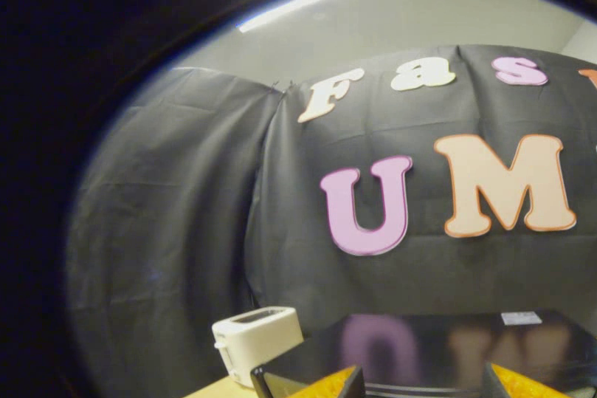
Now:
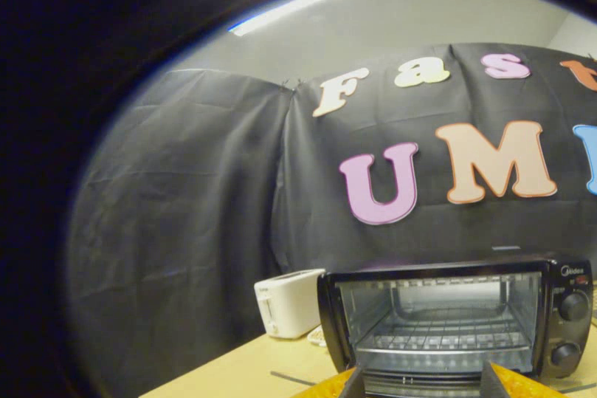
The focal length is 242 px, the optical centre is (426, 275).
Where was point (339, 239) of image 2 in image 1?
[318, 270]
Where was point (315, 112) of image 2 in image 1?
[300, 117]
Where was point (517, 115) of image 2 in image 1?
[532, 128]
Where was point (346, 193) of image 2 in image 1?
[326, 215]
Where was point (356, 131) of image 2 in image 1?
[341, 140]
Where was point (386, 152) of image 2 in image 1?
[374, 167]
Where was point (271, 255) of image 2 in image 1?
[244, 282]
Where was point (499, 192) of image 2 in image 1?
[509, 224]
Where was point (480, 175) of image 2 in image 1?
[487, 201]
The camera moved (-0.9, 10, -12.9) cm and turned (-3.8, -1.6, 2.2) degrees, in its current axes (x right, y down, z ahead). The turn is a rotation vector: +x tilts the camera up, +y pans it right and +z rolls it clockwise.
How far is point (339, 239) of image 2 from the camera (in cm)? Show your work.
In image 1: (318, 270)
Lens distortion: too large to triangulate
Estimated depth ≈ 85.0 cm
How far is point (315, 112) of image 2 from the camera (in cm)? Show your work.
In image 1: (300, 117)
Lens distortion: too large to triangulate
Estimated depth ≈ 77.7 cm
